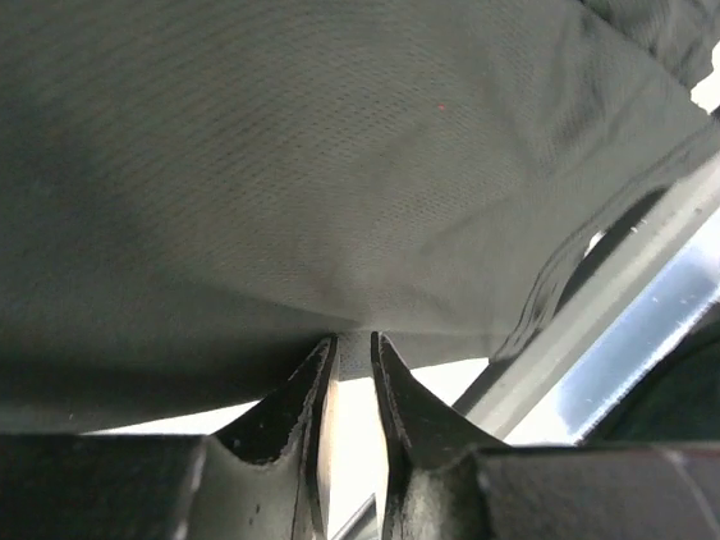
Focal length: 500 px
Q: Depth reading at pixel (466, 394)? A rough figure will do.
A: 28 centimetres
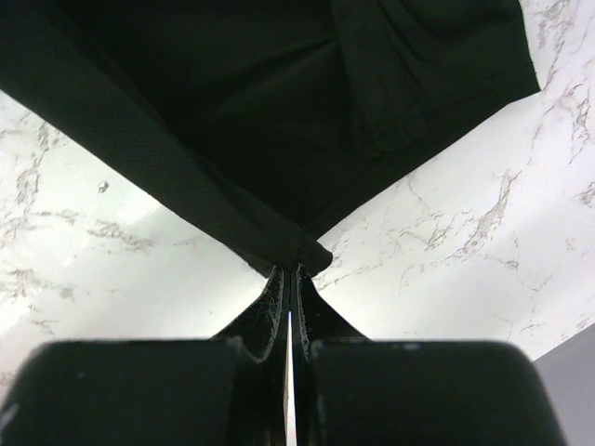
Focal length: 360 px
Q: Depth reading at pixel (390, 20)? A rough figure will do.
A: 20 centimetres
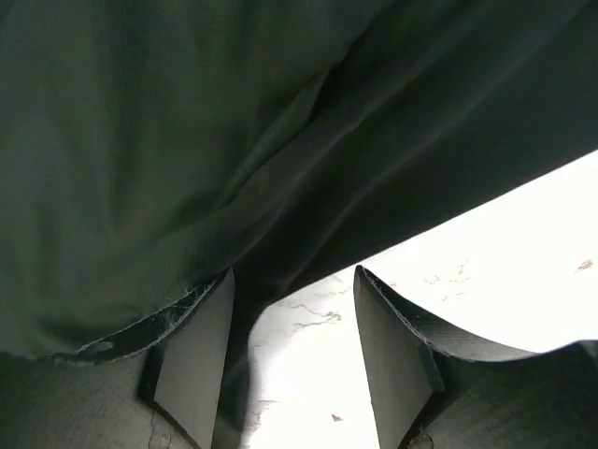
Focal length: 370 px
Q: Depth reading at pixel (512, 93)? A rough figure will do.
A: 15 centimetres
